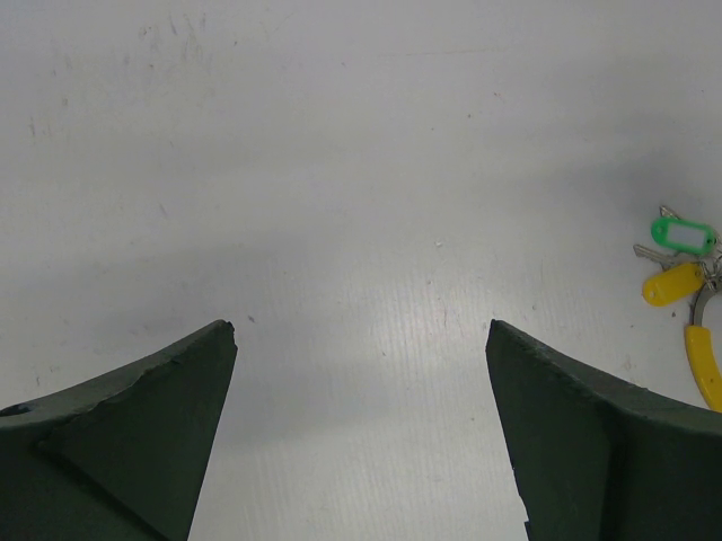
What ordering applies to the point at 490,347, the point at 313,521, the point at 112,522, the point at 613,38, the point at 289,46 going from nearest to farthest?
the point at 112,522 < the point at 490,347 < the point at 313,521 < the point at 289,46 < the point at 613,38

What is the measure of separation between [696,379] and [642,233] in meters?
0.113

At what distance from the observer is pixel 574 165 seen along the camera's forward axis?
0.324m

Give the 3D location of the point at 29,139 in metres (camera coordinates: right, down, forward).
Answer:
(-0.211, -0.087, 0.278)

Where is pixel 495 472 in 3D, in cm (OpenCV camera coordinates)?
(9.1, 13.4, 29.7)

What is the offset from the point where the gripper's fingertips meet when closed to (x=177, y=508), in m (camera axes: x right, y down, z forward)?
(-0.044, 0.038, -0.046)

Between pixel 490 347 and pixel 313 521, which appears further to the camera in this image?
pixel 313 521

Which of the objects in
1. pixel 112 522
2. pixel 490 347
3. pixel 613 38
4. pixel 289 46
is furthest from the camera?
pixel 613 38

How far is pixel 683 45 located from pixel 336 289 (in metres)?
0.335

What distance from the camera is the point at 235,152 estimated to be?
0.294m

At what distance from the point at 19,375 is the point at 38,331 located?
0.028 m

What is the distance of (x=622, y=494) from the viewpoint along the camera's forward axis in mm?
71

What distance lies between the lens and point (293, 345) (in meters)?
0.288

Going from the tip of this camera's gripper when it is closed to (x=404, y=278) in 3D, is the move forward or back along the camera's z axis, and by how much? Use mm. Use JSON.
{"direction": "forward", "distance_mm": 151}

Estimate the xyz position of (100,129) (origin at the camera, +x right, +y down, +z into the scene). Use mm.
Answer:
(-169, -95, 285)

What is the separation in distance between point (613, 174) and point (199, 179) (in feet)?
0.977

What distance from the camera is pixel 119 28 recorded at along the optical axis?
0.957 feet

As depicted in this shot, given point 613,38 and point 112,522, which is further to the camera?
point 613,38

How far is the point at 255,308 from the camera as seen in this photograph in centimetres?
28.7

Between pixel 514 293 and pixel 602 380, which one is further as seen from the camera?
pixel 514 293

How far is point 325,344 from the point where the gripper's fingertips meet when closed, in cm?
14.5

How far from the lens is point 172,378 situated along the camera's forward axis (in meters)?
0.100

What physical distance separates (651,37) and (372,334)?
0.319 meters

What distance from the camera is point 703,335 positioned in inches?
12.68

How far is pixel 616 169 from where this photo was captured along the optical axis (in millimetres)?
329

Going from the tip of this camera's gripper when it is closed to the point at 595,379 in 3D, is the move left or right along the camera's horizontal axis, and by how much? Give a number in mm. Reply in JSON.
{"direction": "right", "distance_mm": 49}

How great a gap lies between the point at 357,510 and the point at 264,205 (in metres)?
0.207
